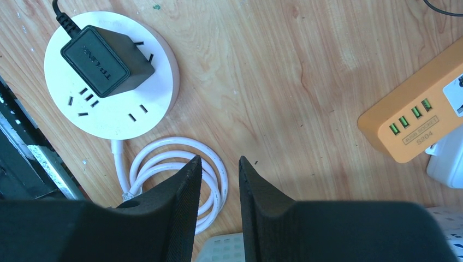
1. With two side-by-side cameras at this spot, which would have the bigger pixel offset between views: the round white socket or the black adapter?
The black adapter.
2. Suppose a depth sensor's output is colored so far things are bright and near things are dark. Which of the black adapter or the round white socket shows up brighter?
The round white socket.
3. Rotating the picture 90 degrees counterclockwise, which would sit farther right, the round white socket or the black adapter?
The round white socket.
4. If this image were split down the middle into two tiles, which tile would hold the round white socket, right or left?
Left.
